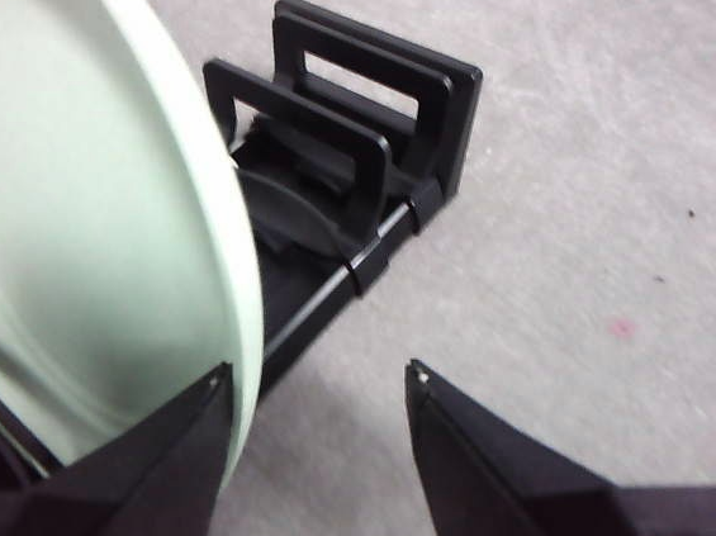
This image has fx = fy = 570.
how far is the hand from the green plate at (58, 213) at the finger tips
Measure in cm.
Roughly 10.3 cm.
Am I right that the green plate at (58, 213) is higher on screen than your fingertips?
Yes.
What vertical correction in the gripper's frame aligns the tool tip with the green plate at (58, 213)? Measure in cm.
2.5 cm up.
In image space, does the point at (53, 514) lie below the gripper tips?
Yes.
